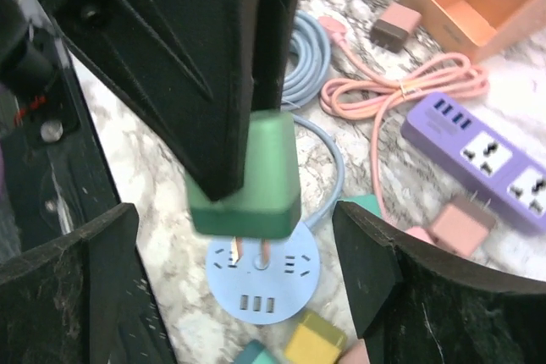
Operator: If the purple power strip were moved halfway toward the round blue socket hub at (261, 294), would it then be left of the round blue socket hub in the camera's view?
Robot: no
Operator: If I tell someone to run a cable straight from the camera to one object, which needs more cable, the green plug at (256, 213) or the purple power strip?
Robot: the purple power strip
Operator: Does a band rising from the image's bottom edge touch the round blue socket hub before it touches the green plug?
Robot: yes
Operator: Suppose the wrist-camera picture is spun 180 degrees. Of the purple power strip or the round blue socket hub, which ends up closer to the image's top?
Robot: the round blue socket hub
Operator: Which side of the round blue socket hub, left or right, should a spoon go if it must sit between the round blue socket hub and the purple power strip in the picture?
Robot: right
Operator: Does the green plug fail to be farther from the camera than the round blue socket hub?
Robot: yes
